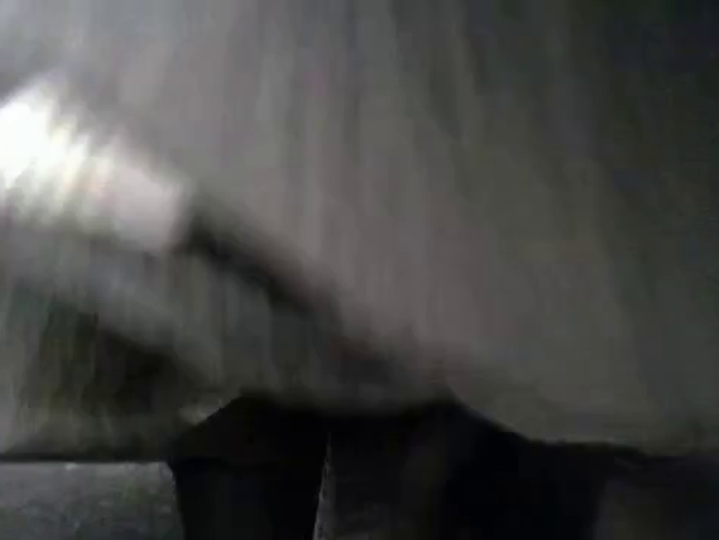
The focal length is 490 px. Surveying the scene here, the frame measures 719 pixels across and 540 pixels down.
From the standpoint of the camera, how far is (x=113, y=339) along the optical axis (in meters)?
0.104

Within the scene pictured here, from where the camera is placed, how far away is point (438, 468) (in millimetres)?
100

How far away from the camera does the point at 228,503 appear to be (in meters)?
0.045

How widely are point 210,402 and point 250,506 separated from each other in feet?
0.181

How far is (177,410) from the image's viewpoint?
0.102 m

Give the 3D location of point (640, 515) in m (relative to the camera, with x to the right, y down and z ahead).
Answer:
(0.031, 0.027, 0.053)

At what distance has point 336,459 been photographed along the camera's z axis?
0.329 feet

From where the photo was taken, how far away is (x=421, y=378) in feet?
0.331

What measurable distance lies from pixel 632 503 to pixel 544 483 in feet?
0.068

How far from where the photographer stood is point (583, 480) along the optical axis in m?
0.063

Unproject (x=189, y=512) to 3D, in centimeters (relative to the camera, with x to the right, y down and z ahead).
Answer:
(-1.3, 1.9, 3.7)

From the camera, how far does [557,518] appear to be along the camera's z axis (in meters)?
0.069

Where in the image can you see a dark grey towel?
[366,210]
